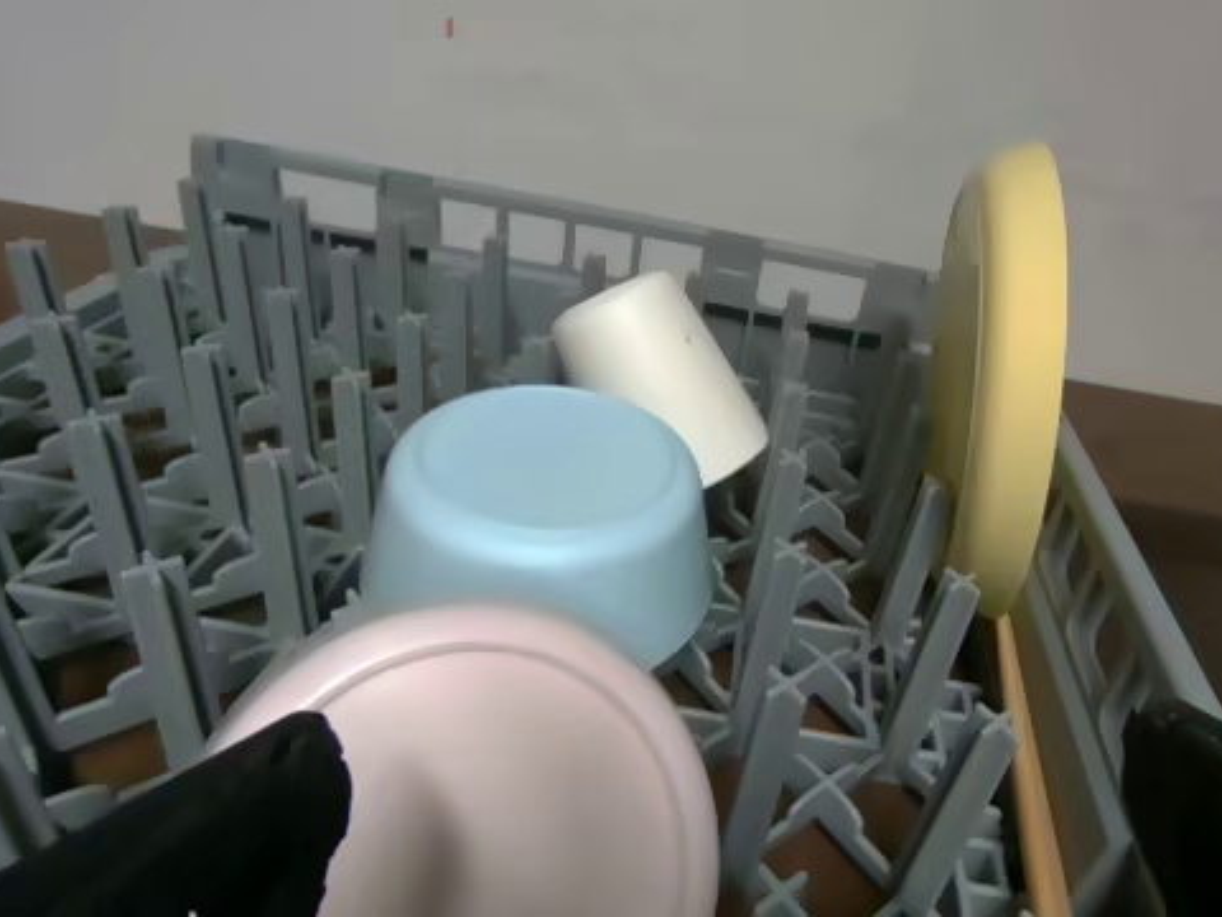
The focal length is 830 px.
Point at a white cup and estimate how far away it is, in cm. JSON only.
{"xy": [642, 355], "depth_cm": 32.9}
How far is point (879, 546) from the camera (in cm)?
37.8
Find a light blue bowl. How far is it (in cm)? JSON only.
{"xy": [540, 513], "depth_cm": 23.8}
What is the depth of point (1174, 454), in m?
0.550
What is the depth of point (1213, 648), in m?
0.385
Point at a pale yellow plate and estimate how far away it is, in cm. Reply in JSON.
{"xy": [1004, 276], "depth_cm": 25.3}
